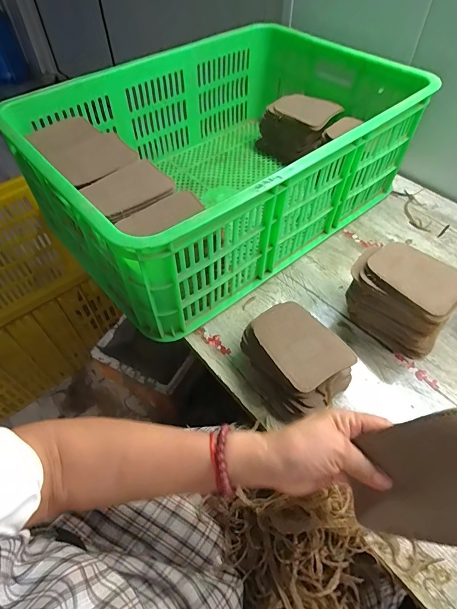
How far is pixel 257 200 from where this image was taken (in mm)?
442

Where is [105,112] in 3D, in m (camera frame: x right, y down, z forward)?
(-0.235, -0.362, 0.687)

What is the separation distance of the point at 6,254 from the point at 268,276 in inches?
42.87

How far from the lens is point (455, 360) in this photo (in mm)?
506

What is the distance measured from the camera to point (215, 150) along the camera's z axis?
0.869 m

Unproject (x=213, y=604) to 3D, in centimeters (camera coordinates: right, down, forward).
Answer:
(-1.4, 29.2, 32.7)

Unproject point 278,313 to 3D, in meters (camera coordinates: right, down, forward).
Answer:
(0.068, 0.014, 0.486)

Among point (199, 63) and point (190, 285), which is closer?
point (190, 285)

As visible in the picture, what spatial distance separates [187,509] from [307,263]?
0.434 metres

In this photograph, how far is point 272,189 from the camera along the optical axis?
0.444 meters

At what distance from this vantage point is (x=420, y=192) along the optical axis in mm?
763

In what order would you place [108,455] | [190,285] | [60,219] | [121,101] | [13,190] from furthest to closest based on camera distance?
[13,190] > [121,101] > [60,219] > [190,285] > [108,455]

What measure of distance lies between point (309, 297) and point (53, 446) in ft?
1.391

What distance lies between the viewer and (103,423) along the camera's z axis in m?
0.323

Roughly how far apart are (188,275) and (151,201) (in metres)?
0.116

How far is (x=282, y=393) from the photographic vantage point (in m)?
0.438

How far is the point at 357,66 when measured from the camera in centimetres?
71.6

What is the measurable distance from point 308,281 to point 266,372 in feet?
0.699

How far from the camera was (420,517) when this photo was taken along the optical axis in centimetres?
26.9

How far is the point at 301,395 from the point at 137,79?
0.655m

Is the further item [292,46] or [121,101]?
[292,46]

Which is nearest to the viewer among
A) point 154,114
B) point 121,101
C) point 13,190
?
point 121,101

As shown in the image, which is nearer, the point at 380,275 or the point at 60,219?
the point at 380,275
